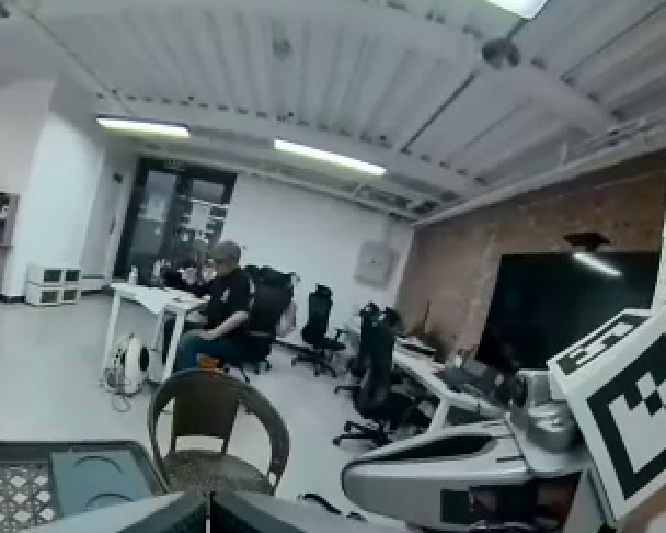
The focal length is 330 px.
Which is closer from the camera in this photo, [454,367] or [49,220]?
[454,367]

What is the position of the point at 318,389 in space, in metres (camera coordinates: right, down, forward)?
(-0.110, 1.378, 3.665)

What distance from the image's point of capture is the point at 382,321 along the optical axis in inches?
99.96

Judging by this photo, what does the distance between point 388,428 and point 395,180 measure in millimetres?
3253

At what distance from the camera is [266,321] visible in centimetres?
261.5

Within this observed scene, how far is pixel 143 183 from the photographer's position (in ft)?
14.18

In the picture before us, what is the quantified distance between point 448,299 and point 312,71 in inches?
106.10

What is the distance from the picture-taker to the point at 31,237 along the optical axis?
2833 mm

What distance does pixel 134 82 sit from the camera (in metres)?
3.18

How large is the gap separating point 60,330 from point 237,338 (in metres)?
2.00

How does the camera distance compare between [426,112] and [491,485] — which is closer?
[491,485]

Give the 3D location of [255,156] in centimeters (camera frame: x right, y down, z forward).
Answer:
(-99.1, -153.1, 450.4)

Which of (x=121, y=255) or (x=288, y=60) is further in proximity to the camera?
(x=121, y=255)

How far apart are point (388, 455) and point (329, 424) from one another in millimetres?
2865

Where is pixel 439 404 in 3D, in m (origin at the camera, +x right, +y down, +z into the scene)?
(0.771, 0.906, 2.252)

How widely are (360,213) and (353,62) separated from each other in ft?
8.61

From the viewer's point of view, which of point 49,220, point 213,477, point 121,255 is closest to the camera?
point 213,477

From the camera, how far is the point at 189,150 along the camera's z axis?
4.46 metres

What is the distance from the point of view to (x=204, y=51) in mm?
2655

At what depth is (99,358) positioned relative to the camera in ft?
7.36

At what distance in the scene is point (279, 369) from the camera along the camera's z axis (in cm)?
386.5

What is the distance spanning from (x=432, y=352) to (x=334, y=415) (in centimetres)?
115.2

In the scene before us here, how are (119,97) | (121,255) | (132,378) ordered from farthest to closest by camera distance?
(121,255), (119,97), (132,378)
